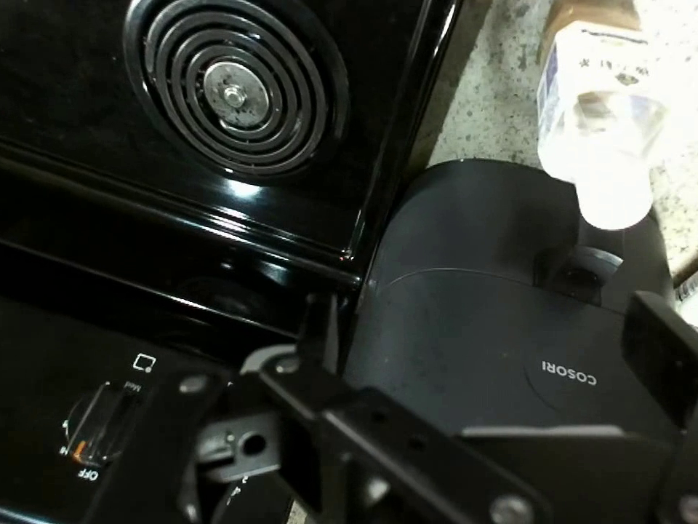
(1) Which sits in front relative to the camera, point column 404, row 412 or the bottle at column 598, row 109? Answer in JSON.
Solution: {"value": "point column 404, row 412"}
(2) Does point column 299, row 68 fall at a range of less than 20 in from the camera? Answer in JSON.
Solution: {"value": true}
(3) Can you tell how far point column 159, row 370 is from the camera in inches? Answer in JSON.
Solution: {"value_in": 16.5}
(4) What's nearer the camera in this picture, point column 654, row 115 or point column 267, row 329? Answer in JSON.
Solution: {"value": "point column 654, row 115"}
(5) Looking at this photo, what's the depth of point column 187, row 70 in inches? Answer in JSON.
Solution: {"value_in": 16.7}
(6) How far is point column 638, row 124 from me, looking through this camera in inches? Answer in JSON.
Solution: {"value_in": 10.0}
